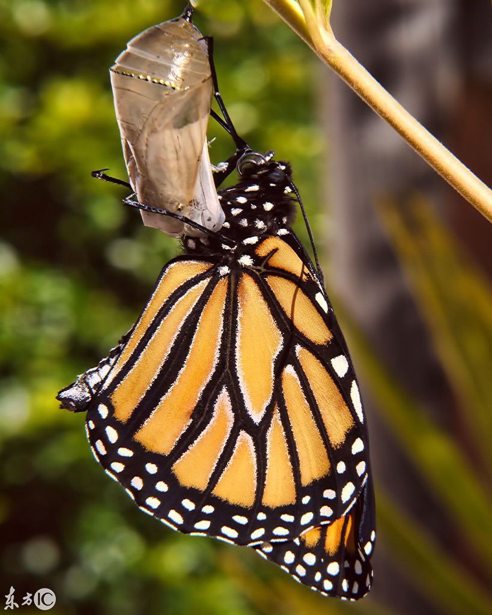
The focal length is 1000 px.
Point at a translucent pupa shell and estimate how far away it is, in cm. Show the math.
Pixel: (167, 123)
Edge pixels: (156, 25), (180, 233)
Span in pixels = √((180 - 156)² + (233 - 25)²) = 209 px
Actual span ≈ 2.1 cm
Distance = focal length · actual span / span in pixels = 1000 · 2.1 / 209 = 10.0 cm
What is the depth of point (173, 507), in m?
0.145
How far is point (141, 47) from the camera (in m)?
0.099
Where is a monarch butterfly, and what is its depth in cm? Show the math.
Pixel: (242, 396)
Edge pixels: (227, 116), (301, 581)
Span in pixels = √((301 - 227)² + (581 - 116)²) = 471 px
Actual span ≈ 6.7 cm
Distance = focal length · actual span / span in pixels = 1000 · 6.7 / 471 = 14.2 cm
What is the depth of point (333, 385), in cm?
14.1
